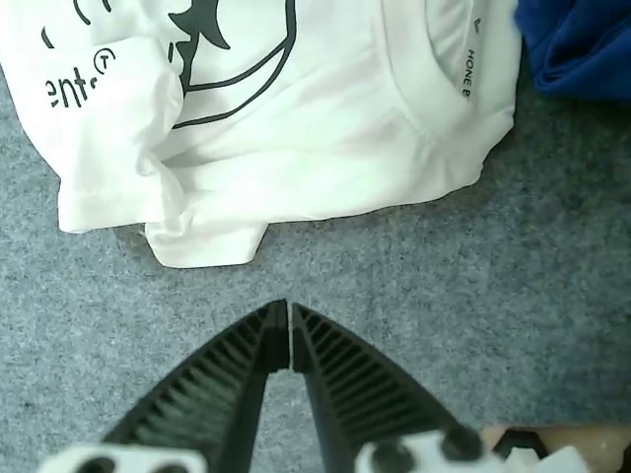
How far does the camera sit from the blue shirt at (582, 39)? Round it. 17cm
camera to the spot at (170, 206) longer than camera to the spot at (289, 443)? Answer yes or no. no
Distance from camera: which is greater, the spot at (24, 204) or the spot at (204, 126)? the spot at (24, 204)
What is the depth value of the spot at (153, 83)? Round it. 18cm
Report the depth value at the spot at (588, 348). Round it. 20cm
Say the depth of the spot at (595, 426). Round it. 21cm
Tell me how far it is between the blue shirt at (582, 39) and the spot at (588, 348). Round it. 13cm
